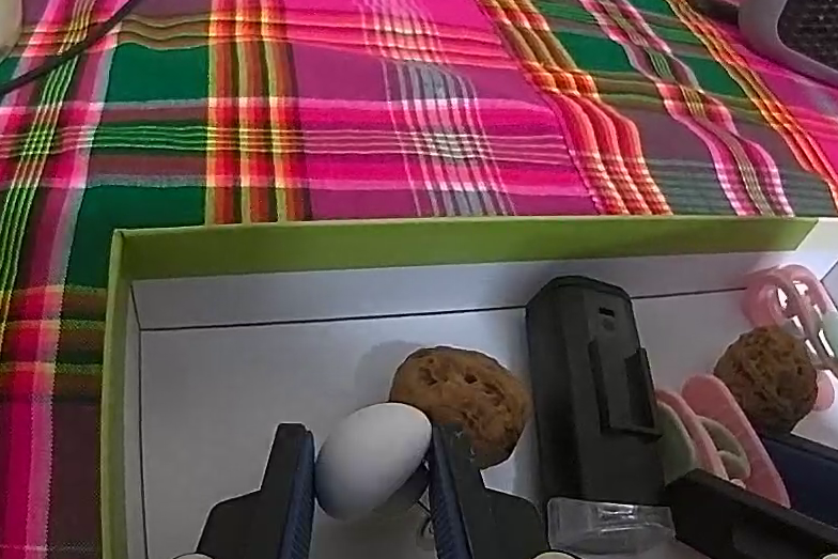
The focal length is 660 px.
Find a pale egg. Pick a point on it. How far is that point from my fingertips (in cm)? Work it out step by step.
Where the fingertips would meet: at (368, 447), depth: about 13.1 cm
Pale egg: at (371, 459), depth: about 11.4 cm
Ahead = object depth - fingertip depth = 11.4 - 13.1 = -1.7 cm
Right of the fingertips: about 0.1 cm
Down from the fingertips: about -0.2 cm
Straight-line distance = sqrt(ahead^2 + right^2 + down^2) = sqrt((-1.7)^2 + 0.1^2 + (-0.2)^2) = 1.7 cm
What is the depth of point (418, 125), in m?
0.223
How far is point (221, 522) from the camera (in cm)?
9.2
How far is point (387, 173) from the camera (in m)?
0.203
